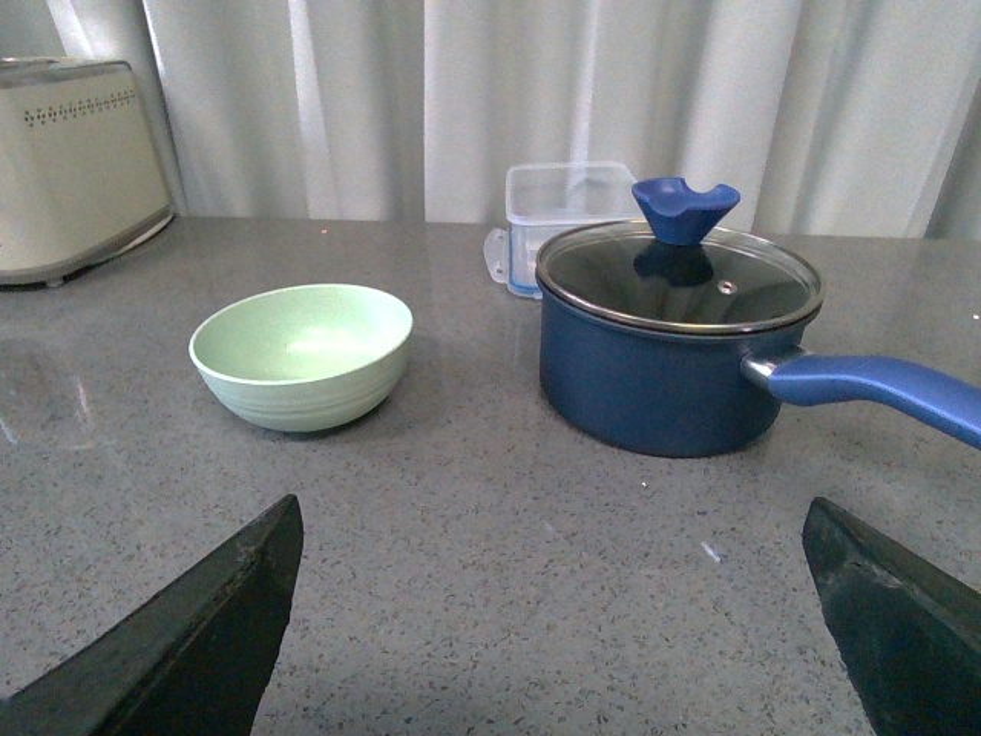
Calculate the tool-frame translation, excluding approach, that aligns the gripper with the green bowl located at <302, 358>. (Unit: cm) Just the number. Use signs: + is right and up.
[-14.3, -13.7]

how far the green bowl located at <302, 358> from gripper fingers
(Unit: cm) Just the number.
36.5

